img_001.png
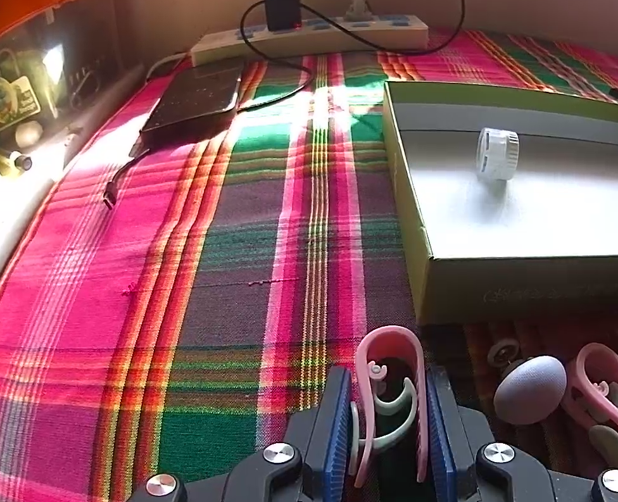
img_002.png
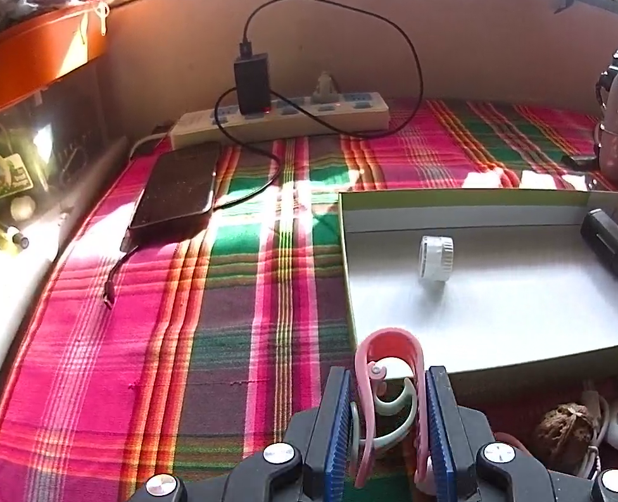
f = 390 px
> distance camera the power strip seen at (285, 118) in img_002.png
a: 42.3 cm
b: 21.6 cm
a
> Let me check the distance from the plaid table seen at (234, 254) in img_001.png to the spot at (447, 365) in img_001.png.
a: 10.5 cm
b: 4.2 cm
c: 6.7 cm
a
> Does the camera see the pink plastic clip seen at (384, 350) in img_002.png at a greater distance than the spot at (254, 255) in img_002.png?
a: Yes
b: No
b
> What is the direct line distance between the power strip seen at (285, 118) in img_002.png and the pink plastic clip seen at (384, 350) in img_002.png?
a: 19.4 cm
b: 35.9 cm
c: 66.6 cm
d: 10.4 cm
b
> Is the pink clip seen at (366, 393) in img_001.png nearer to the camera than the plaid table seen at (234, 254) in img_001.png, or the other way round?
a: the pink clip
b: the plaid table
a
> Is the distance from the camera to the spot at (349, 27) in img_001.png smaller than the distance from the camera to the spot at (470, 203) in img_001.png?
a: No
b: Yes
a
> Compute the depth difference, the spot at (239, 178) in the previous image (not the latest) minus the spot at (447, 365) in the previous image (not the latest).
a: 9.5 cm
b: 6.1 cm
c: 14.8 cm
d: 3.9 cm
a
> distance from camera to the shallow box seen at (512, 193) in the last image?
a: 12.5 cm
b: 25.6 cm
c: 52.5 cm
b
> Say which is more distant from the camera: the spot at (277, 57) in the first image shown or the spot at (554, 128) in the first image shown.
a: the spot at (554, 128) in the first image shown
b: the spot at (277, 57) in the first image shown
b
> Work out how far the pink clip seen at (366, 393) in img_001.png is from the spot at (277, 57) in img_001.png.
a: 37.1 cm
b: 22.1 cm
a
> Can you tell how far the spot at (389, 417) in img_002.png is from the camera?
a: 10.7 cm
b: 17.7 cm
a
